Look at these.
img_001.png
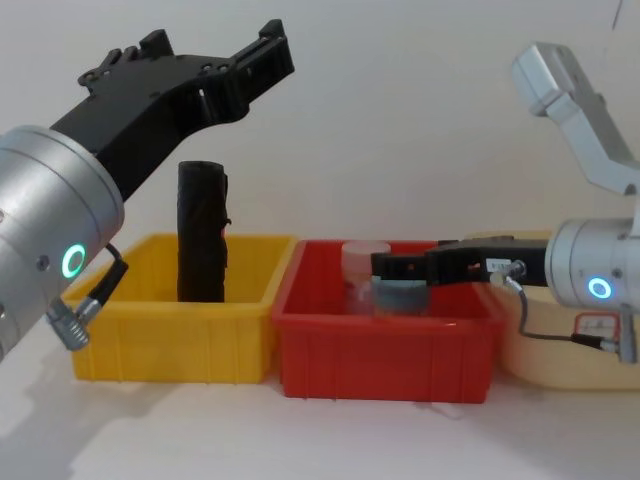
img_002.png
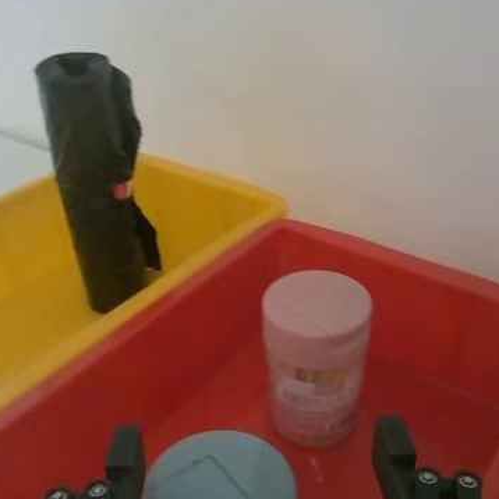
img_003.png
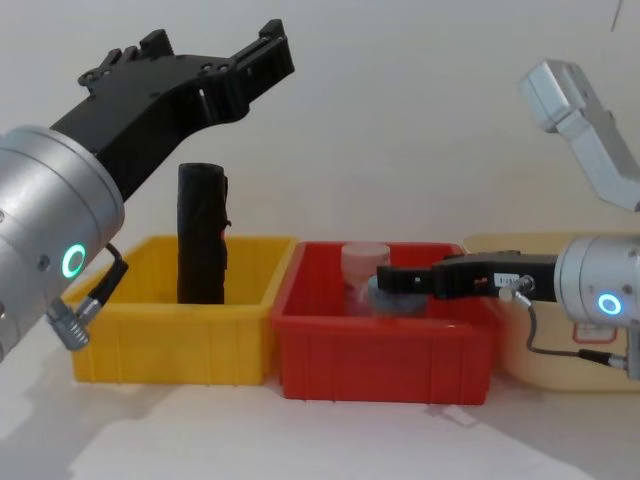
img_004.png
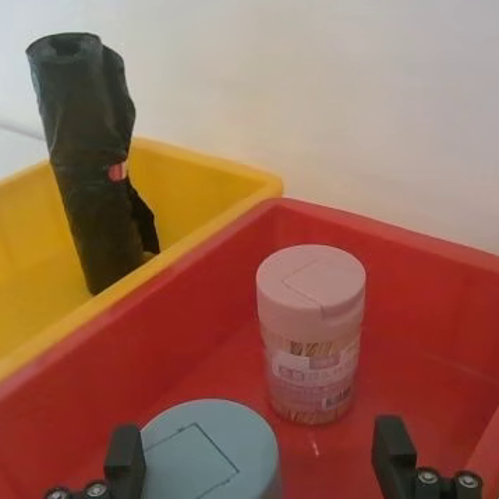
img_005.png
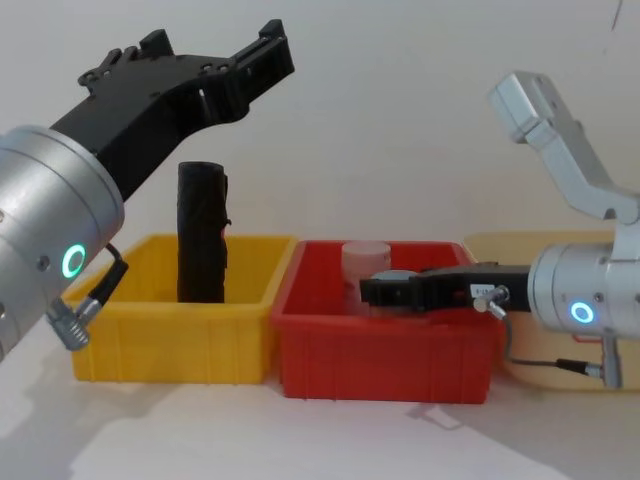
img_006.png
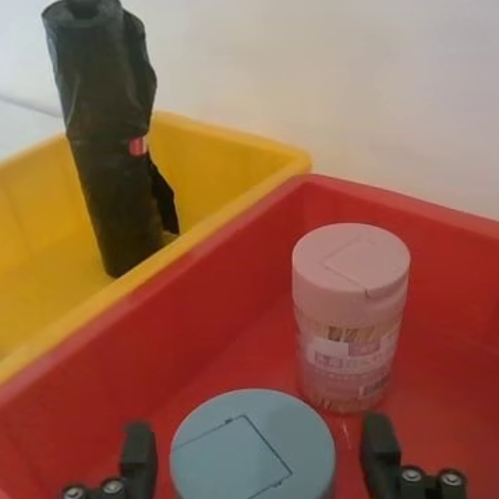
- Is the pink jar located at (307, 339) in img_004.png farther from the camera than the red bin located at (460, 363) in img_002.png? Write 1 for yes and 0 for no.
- 0
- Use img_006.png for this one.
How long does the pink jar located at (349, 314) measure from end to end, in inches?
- 3.5 inches
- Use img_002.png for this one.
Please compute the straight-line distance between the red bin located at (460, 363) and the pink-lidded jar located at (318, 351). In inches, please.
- 4.0 inches
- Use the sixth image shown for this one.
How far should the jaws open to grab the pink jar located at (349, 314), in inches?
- 1.8 inches
